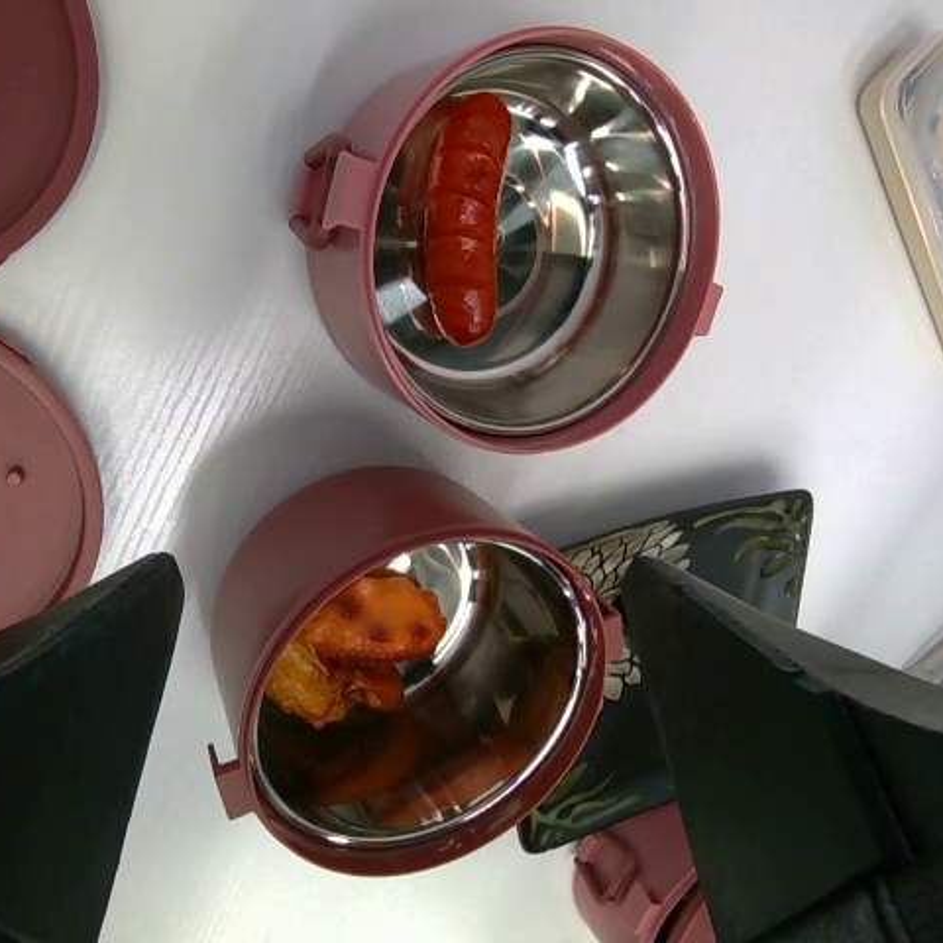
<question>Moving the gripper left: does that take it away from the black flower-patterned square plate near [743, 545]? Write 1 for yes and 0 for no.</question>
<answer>1</answer>
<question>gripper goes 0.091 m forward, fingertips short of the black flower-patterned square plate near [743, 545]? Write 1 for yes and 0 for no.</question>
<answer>1</answer>
